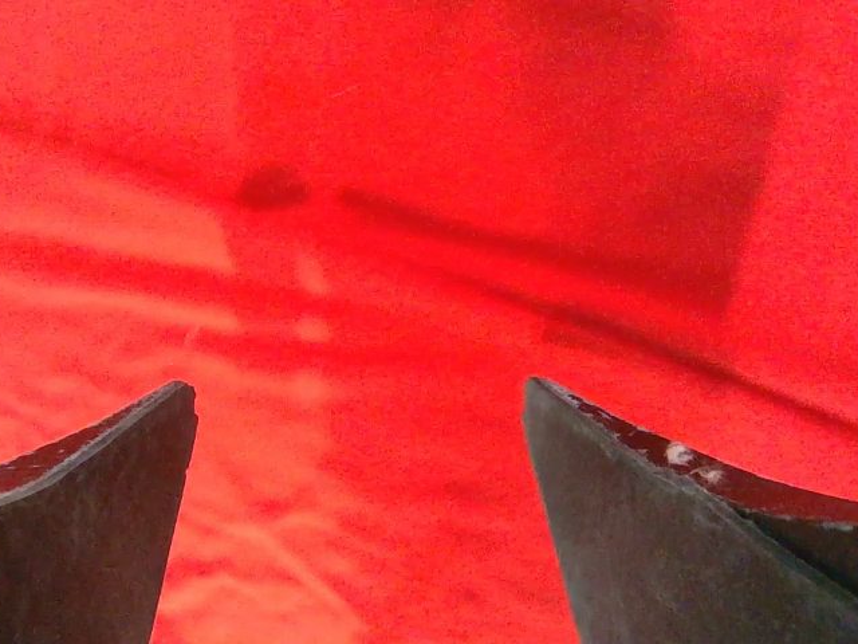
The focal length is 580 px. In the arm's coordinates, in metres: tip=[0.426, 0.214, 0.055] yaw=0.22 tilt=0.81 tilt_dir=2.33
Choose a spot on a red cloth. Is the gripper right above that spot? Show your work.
Red cloth: pixel (645, 160)
Going straight down, the gripper lands at: (416, 356)
Gap right in the image: about 0.060 m
Gap up in the image: about 0.058 m
Image right, in the arm's axes = (cos(yaw), sin(yaw)) = (cos(0.22), sin(0.22)) = (0.976, 0.218)
Image up, in the arm's axes = (-sin(yaw), cos(yaw)) = (-0.218, 0.976)
Move = gap right * image right + gap up * image up = 0.060 * (0.976, 0.218) + 0.058 * (-0.218, 0.976) = (0.046, 0.070) m
New position = tip + move = (0.426, 0.214) + (0.046, 0.070) = (0.472, 0.284) m
Length of the move = sqrt(0.046^2 + 0.070^2) = 0.084 m
Lined up (within 0.02 m)? 0.084 >= 0.02, so no
